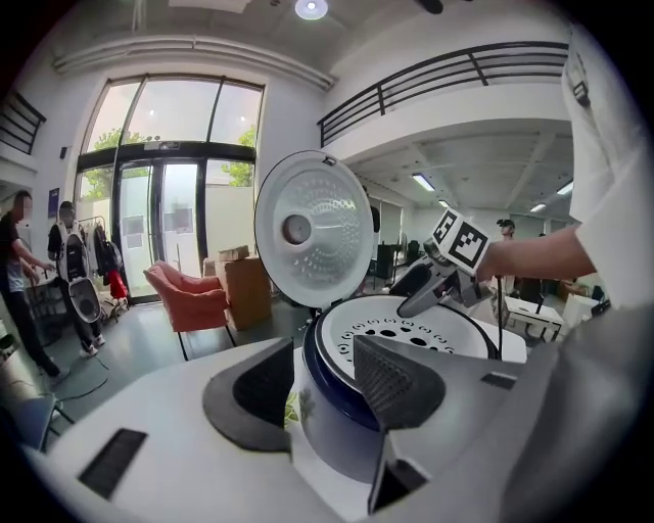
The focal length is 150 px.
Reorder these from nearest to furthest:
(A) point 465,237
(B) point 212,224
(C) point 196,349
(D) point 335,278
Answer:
(A) point 465,237, (D) point 335,278, (C) point 196,349, (B) point 212,224

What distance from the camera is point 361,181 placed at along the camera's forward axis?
3.81 m

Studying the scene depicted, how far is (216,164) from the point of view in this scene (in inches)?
84.53

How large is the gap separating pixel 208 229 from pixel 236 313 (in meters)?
1.68

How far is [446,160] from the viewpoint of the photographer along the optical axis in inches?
83.23

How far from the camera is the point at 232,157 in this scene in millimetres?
2237

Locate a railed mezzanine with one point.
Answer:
[450,73]

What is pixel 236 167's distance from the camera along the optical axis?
7.751 feet

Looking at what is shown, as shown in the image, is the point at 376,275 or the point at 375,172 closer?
the point at 375,172

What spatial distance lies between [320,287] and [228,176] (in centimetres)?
308.9

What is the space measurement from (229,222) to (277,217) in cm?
284.8

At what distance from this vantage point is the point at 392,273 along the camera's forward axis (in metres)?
4.34

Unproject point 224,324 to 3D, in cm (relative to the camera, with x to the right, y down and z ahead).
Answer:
(-95.6, 62.2, 130.7)

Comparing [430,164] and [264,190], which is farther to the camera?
[430,164]

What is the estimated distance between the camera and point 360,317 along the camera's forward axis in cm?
24.6

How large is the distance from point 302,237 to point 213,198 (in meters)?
2.93

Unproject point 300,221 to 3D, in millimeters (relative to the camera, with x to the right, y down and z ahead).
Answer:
(-32, -61, 231)

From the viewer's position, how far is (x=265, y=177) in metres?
2.48
